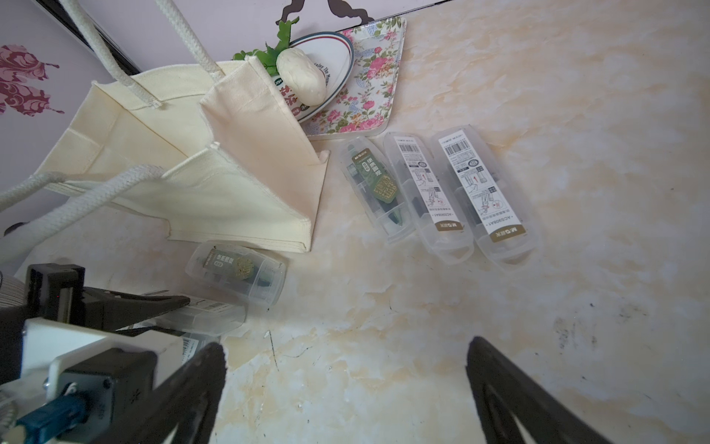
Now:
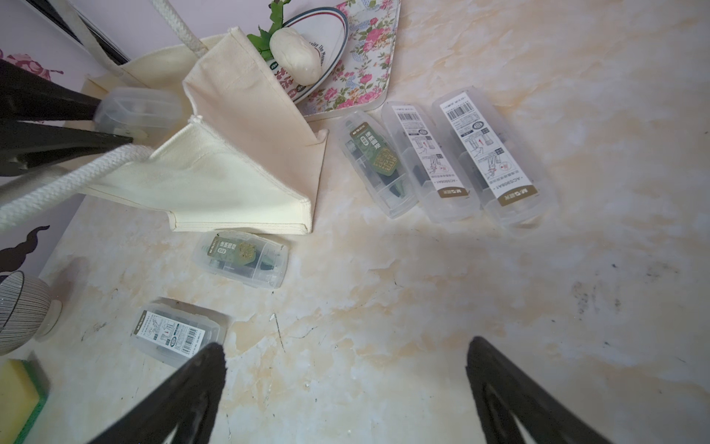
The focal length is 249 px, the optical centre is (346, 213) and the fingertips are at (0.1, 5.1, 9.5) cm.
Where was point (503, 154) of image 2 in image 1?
[495, 193]
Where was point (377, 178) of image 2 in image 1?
[376, 204]
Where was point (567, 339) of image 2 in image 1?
[549, 371]
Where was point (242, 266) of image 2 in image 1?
[238, 281]
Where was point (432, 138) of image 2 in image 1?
[430, 171]
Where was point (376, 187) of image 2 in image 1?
[375, 213]
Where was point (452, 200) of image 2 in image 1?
[448, 233]
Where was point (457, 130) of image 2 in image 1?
[454, 165]
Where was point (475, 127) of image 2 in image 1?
[470, 164]
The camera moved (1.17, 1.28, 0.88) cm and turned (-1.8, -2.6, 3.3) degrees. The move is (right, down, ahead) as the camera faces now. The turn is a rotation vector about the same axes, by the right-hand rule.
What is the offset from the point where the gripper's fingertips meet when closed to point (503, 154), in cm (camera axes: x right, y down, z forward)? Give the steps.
In image 1: (495, 193)
Lens distortion: small, but non-square pixels can throw off triangulation
Depth by eye ≈ 19.5 cm
Right of the camera ≈ 12.4 cm
Down from the camera ≈ -4.3 cm
From the fingertips = (right, down, depth) - fingertips = (12.4, -4.3, 19.5) - (0.1, 5.1, 9.5) = (12.3, -9.4, 10.0) cm
If I closed now, would that point be between the fingertips? no
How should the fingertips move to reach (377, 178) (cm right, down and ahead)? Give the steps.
In image 1: (376, 204)
Lens distortion: small, but non-square pixels can throw off triangulation
Depth by eye ≈ 23.6 cm
Right of the camera = (x - centre x) · depth / focal length = (377 - 346) · 23.6 / 249 = 2.9 cm
Down from the camera = (y - centre y) · depth / focal length = (178 - 213) · 23.6 / 249 = -3.3 cm
From the fingertips = (right, down, depth) - fingertips = (2.9, -3.3, 23.6) - (0.1, 5.1, 9.5) = (2.8, -8.4, 14.1) cm
If I closed now, would that point be between the fingertips? no
